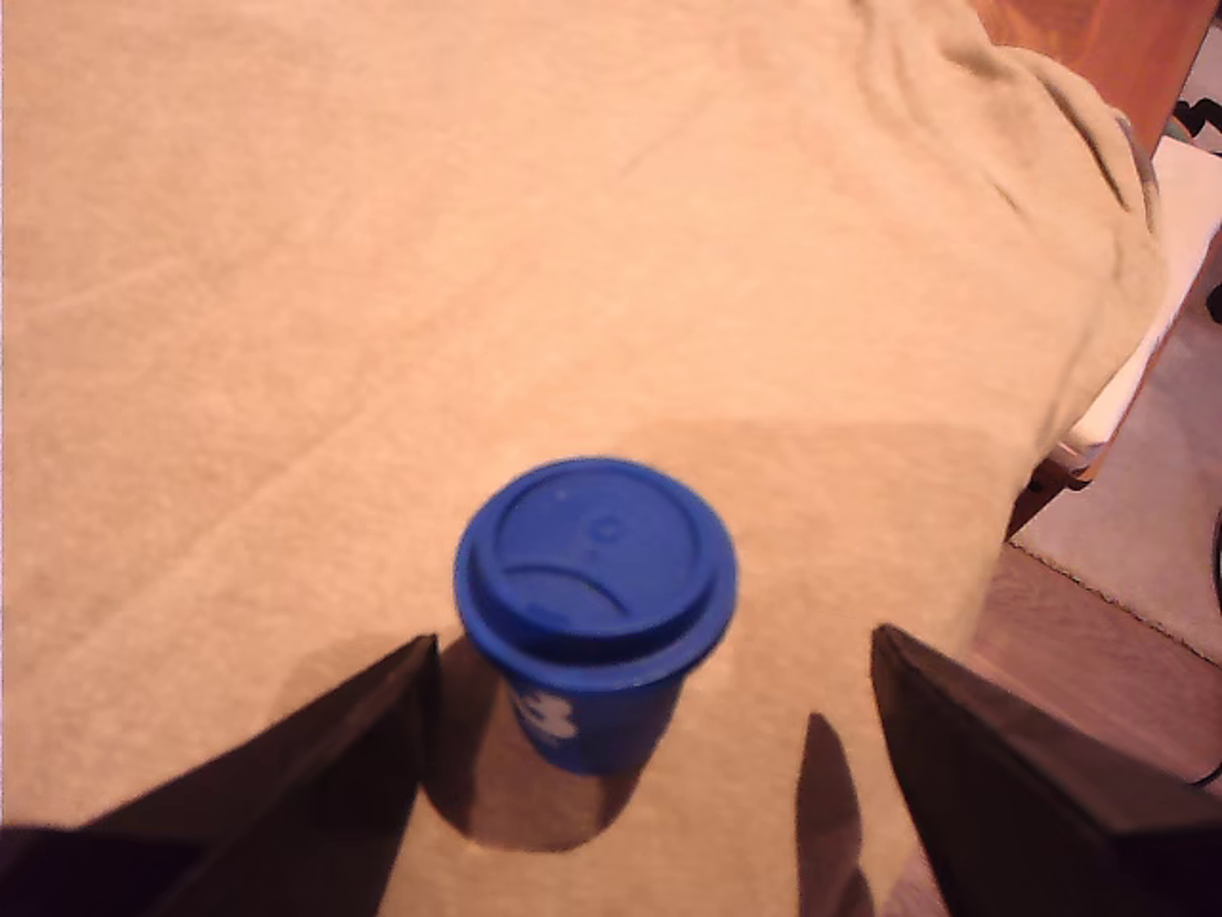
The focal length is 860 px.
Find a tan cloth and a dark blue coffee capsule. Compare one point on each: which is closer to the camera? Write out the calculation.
Tan cloth: at (480, 251), depth ≈ 19.1 cm
Dark blue coffee capsule: at (596, 602), depth ≈ 9.8 cm
Comparison: 9.8 < 19.1
Closer: dark blue coffee capsule
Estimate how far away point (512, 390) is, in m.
0.170
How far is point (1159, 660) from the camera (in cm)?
107.0
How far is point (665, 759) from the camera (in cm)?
13.3
